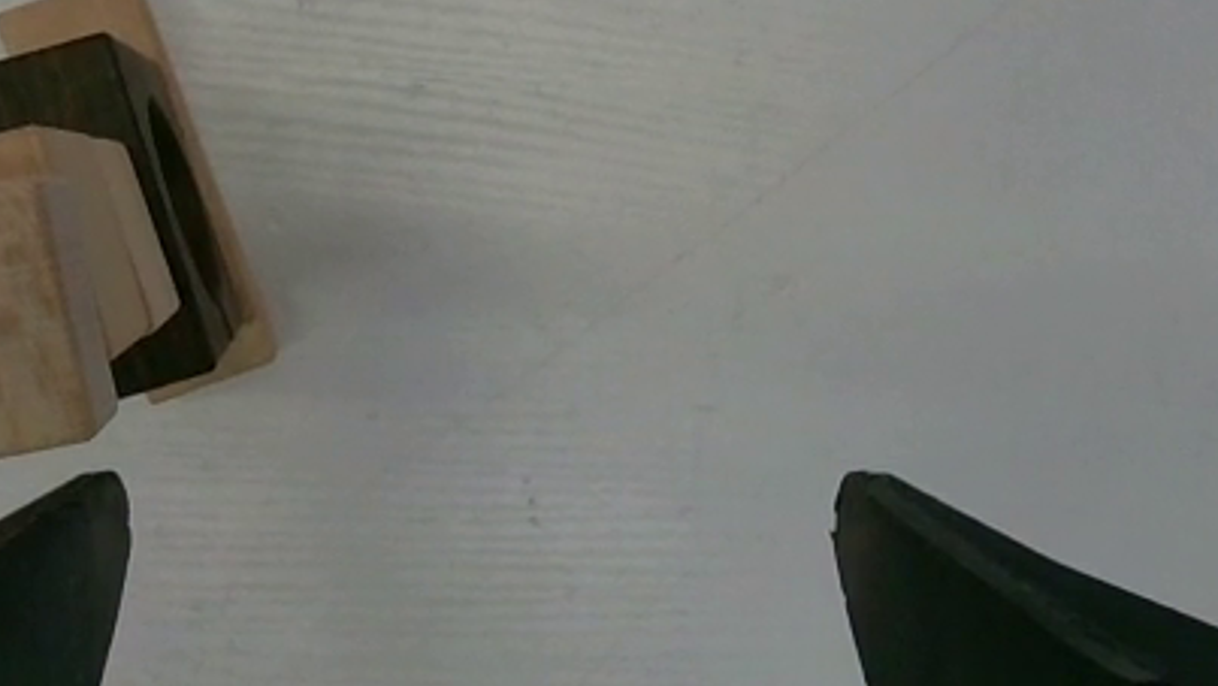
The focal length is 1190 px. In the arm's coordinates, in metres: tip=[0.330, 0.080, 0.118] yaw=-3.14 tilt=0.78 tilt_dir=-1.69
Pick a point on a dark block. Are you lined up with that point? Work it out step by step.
Dark block: at (92, 86)
Where the gripper would land, going straight down: (431, 345)
Offset right in the picture ≈ -0.060 m
Offset up in the picture ≈ 0.053 m
Picture right, in the arm's axes = (cos(yaw), sin(yaw)) = (cos(-3.14), sin(-3.14)) = (-1.000, -0.002)
Picture up, in the arm's axes = (-sin(yaw), cos(yaw)) = (0.002, -1.000)
Move = offset right · picture right + offset up · picture up = -0.060 · (-1.000, -0.002) + 0.053 · (0.002, -1.000) = (0.060, -0.053) m
New position = tip + move = (0.330, 0.080) + (0.060, -0.053) = (0.390, 0.027) m
Distance to move = √(0.060² + (-0.053)²) = 0.080 m
Lined up (within 0.02 m)? 0.080 ≥ 0.02, so no
